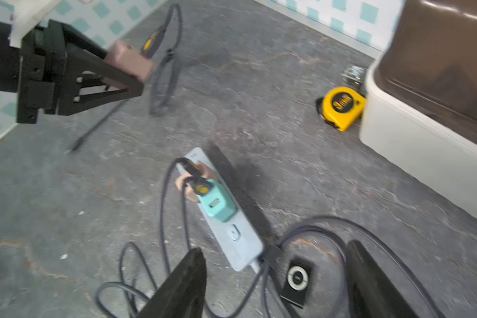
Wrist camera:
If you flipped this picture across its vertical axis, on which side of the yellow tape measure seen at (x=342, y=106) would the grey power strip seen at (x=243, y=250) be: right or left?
right
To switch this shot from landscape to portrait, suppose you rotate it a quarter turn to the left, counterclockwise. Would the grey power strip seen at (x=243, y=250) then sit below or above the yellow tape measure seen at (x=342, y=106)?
below
